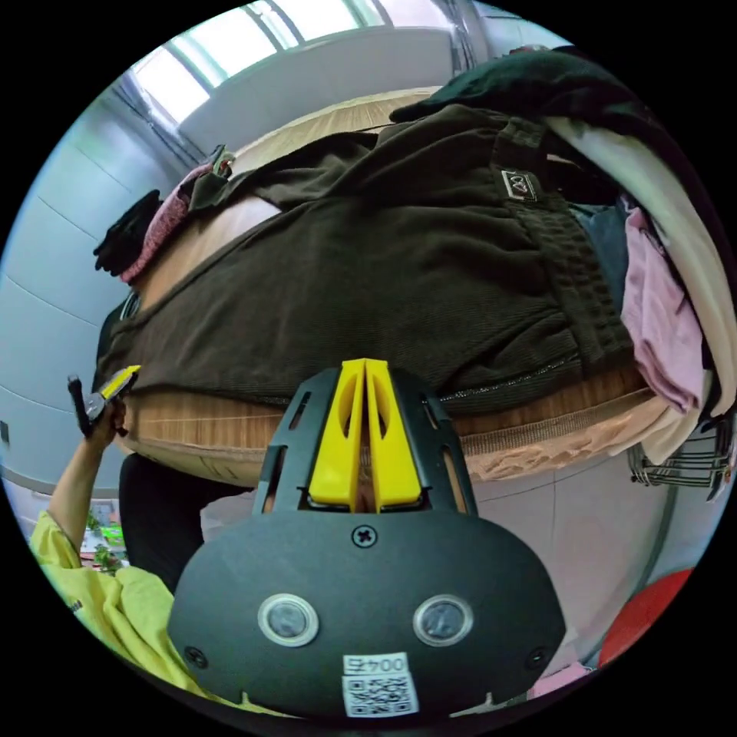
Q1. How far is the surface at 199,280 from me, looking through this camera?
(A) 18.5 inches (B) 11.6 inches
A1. (B) 11.6 inches

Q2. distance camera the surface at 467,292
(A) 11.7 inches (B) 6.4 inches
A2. (B) 6.4 inches

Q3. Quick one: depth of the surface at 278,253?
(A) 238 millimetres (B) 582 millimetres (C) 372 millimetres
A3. (A) 238 millimetres

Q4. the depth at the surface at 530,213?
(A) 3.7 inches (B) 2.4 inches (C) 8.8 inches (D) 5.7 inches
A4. (D) 5.7 inches

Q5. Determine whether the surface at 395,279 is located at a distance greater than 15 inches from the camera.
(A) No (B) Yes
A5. (A) No

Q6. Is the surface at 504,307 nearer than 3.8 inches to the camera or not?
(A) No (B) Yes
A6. (A) No

